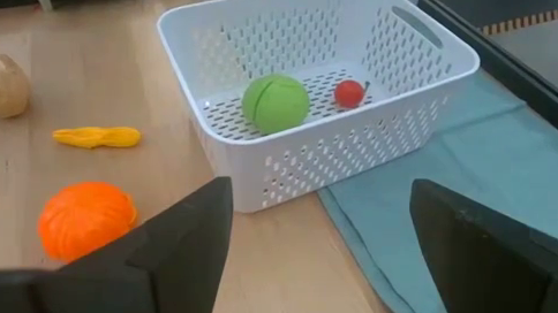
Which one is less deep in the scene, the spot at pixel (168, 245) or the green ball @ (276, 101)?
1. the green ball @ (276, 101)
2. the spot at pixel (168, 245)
2. the spot at pixel (168, 245)
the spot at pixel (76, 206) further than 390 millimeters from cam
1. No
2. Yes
1. No
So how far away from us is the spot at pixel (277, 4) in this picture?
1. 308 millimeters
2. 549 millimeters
1. 308 millimeters
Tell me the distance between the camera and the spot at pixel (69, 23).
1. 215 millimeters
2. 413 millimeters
2. 413 millimeters
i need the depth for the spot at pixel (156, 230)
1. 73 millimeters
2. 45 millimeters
1. 73 millimeters
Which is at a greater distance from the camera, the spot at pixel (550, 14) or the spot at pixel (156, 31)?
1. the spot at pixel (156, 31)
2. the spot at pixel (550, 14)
2. the spot at pixel (550, 14)
